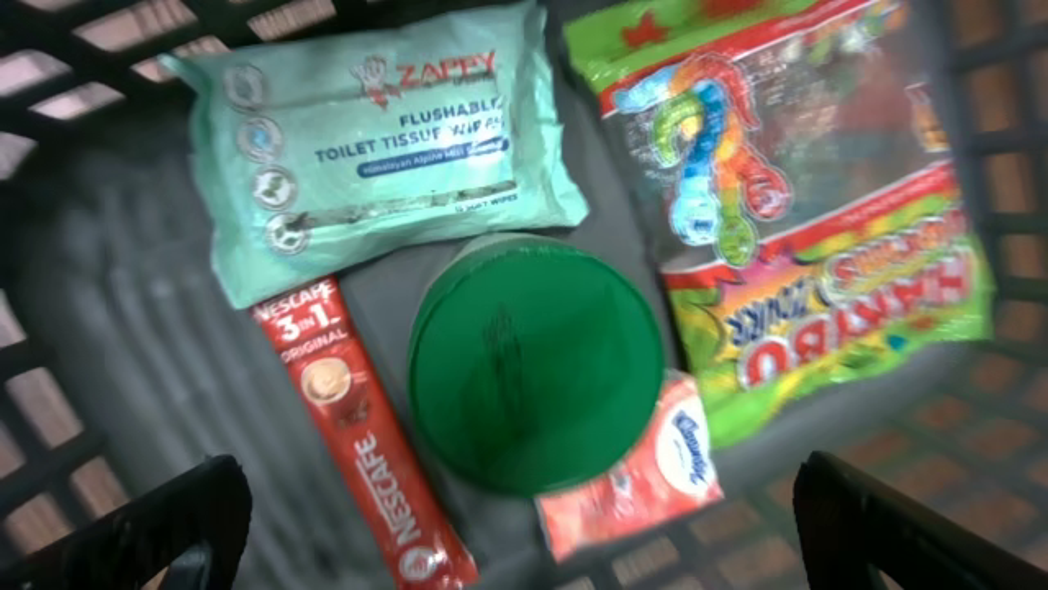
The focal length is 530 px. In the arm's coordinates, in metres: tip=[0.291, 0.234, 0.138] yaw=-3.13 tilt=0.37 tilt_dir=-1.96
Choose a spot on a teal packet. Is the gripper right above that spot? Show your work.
Teal packet: at (377, 136)
Going straight down, the gripper lands at: (500, 416)
Error right in the picture: about -0.034 m
Error up in the picture: about 0.074 m
Picture right, in the arm's axes = (cos(yaw), sin(yaw)) = (cos(-3.13), sin(-3.13)) = (-1.000, -0.012)
Picture up, in the arm's axes = (-sin(yaw), cos(yaw)) = (0.012, -1.000)
Move = error right * picture right + error up * picture up = -0.034 * (-1.000, -0.012) + 0.074 * (0.012, -1.000) = (0.035, -0.074) m
New position = tip + move = (0.291, 0.234) + (0.035, -0.074) = (0.326, 0.160) m
Distance to move = sqrt(0.035^2 + (-0.074)^2) = 0.082 m
Lined up (within 0.02 m)? 0.082 >= 0.02, so no
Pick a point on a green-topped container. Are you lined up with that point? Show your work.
Green-topped container: at (536, 343)
Going straight down, the gripper lands at: (500, 416)
Error right in the picture: about 0.008 m
Error up in the picture: about 0.018 m
Picture right, in the arm's axes = (cos(yaw), sin(yaw)) = (cos(-3.13), sin(-3.13)) = (-1.000, -0.012)
Picture up, in the arm's axes = (-sin(yaw), cos(yaw)) = (0.012, -1.000)
Move = error right * picture right + error up * picture up = 0.008 * (-1.000, -0.012) + 0.018 * (0.012, -1.000) = (-0.008, -0.018) m
New position = tip + move = (0.291, 0.234) + (-0.008, -0.018) = (0.283, 0.216) m
Distance to move = sqrt((-0.008)^2 + (-0.018)^2) = 0.01970 m
Lined up (within 0.02 m)? 0.01970 < 0.02, so yes
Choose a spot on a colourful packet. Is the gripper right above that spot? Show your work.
Colourful packet: at (660, 484)
Going straight down, the gripper lands at: (500, 416)
Error right in the picture: about 0.067 m
Error up in the picture: about -0.050 m
Picture right, in the arm's axes = (cos(yaw), sin(yaw)) = (cos(-3.13), sin(-3.13)) = (-1.000, -0.012)
Picture up, in the arm's axes = (-sin(yaw), cos(yaw)) = (0.012, -1.000)
Move = error right * picture right + error up * picture up = 0.067 * (-1.000, -0.012) + (-0.050) * (0.012, -1.000) = (-0.068, 0.049) m
New position = tip + move = (0.291, 0.234) + (-0.068, 0.049) = (0.223, 0.283) m
Distance to move = sqrt((-0.068)^2 + 0.049^2) = 0.084 m
Lined up (within 0.02 m)? 0.084 >= 0.02, so no
